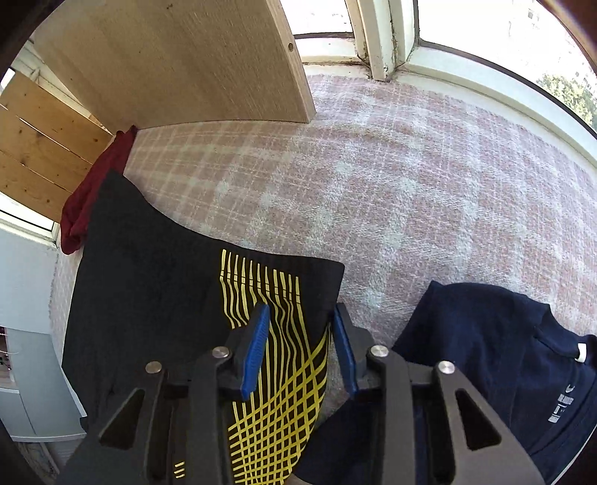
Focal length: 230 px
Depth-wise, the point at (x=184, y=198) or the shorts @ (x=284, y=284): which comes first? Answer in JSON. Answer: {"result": "shorts @ (x=284, y=284)"}
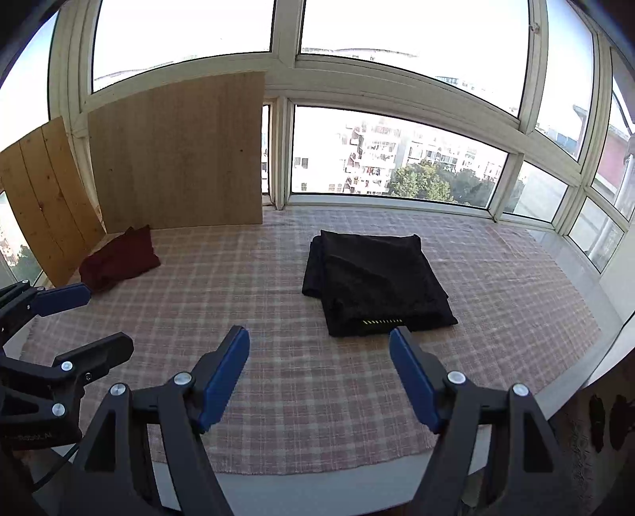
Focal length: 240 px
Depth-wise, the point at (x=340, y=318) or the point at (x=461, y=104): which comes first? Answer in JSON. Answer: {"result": "point at (x=340, y=318)"}
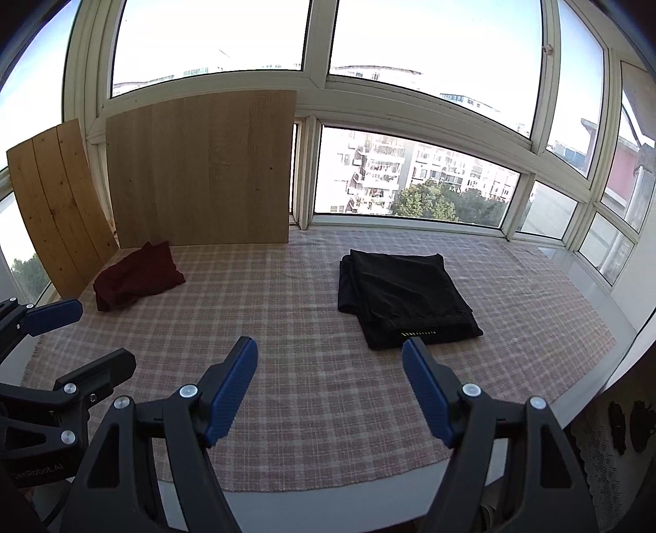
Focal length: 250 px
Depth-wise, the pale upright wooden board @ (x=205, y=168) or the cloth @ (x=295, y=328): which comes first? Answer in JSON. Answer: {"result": "cloth"}
